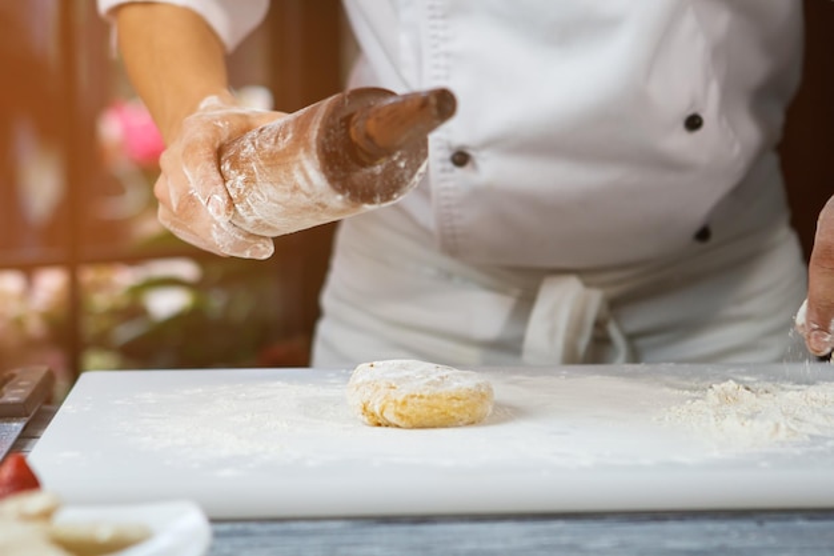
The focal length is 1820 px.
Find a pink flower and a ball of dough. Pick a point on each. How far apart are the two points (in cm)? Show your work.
Pink flower: pixel (132, 132), depth ≈ 251.3 cm
Ball of dough: pixel (418, 395), depth ≈ 126.0 cm
Offset in the image plane ≈ 48.5 cm
Depth offset = 251.3 - 126.0 = 125.3 cm
Straight-line distance = √(offset in the image plane² + depth offset²) = √(48.5² + 125.3²) = 134.4 cm
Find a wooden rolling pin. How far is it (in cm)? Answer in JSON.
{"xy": [332, 158], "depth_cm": 123.2}
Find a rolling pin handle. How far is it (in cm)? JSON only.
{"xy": [400, 122], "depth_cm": 115.9}
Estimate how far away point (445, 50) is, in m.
1.567
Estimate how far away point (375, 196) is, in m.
1.260
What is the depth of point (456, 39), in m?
1.563
